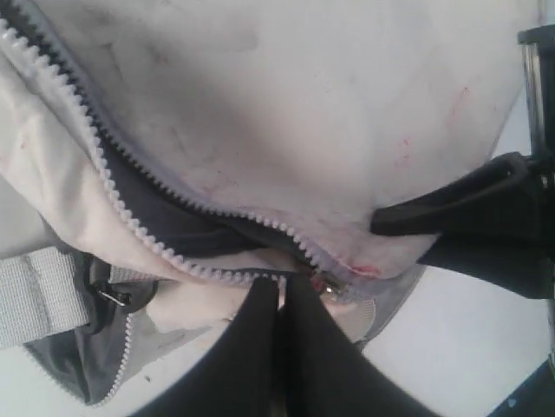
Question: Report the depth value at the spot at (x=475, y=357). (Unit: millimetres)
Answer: It's about 417 millimetres away.

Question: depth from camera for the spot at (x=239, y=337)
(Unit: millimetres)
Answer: I'd estimate 83 millimetres.

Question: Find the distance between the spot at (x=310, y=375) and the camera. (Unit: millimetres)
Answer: Roughly 72 millimetres from the viewpoint.

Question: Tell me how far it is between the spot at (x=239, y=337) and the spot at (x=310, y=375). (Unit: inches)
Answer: Around 0.7 inches, point to point.

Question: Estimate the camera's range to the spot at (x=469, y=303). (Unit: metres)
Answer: Close to 0.415 metres.

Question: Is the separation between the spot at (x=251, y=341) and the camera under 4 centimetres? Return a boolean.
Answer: False

